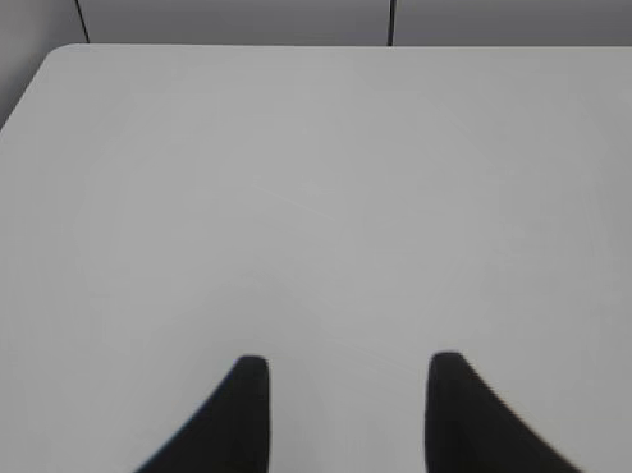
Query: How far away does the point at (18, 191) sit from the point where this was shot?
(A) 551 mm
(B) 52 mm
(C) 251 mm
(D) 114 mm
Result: (A)
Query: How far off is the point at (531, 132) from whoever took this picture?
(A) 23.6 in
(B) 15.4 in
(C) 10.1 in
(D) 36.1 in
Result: (A)
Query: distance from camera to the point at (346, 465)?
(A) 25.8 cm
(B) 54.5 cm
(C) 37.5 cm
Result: (C)
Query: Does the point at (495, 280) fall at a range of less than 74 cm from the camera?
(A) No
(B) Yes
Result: (B)
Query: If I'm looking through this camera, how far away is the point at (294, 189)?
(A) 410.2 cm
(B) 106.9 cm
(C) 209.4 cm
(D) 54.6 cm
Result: (D)
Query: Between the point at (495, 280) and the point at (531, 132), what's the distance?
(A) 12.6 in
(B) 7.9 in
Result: (B)
